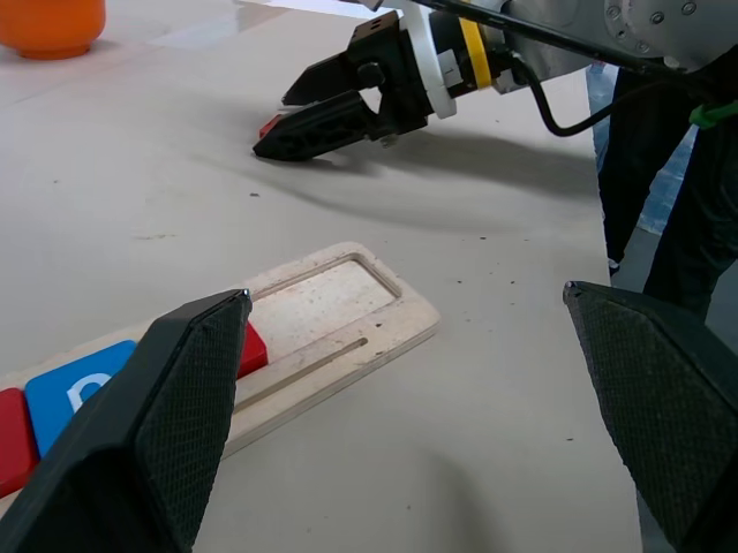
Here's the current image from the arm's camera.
distance from camera to point (634, 387) - 0.08 metres
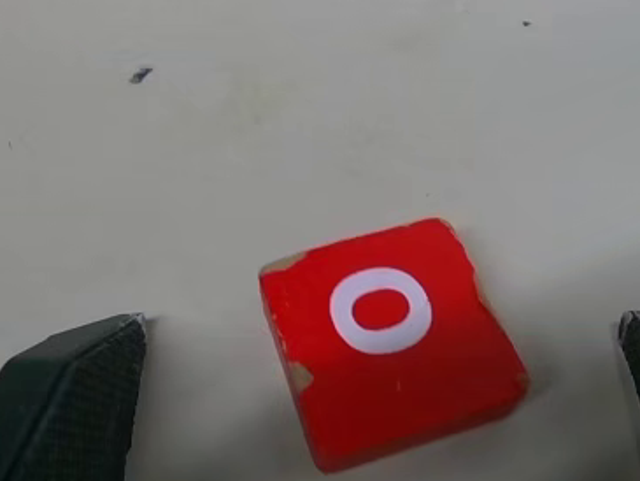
distance from camera to point (78, 315) - 0.11 metres
